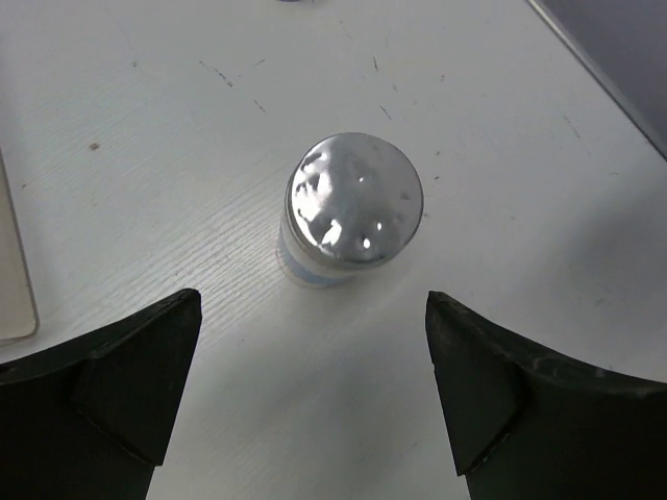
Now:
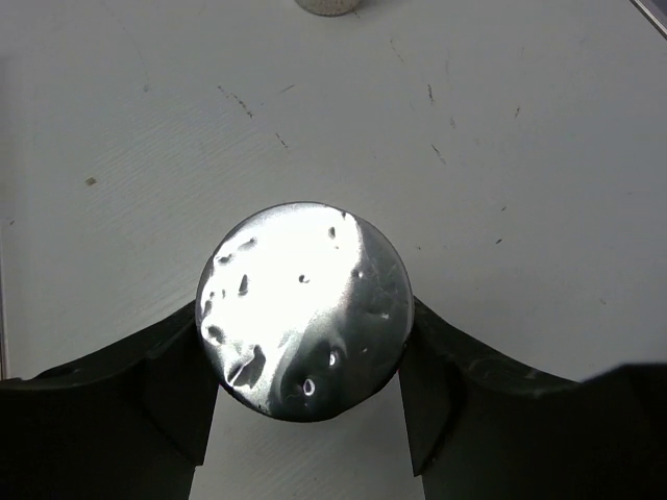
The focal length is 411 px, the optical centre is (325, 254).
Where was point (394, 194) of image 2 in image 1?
hidden
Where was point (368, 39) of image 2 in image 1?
[322, 20]
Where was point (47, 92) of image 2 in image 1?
[40, 68]
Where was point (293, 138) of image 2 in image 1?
[268, 103]
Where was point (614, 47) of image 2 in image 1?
[509, 27]
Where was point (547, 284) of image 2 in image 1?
[474, 208]
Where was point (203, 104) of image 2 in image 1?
[188, 77]
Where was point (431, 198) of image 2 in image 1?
hidden
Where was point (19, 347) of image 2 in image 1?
[47, 293]
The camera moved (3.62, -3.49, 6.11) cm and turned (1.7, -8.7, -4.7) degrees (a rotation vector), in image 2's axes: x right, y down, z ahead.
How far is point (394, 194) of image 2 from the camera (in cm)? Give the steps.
Match in image 1: hidden, so can't triangulate
Depth by eye ≈ 26.6 cm
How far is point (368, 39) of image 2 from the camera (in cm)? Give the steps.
Match in image 1: (322, 20)
Lens distortion: small
Corrected for the turn = (322, 20) rotated by (-1.7, 8.7, 4.7) degrees = (403, 36)
Shift in x = 403 - 368 = 35 px
Pixels from centre = 403 - 325 = 78 px
Depth = (focal length × move right - pixels from centre × move ahead) / shift = (411 × 3.62 - 78 × 6.11) / 35 = (1487.82 - 476.58) / 35 = 1011.24 / 35 = 28.9 cm
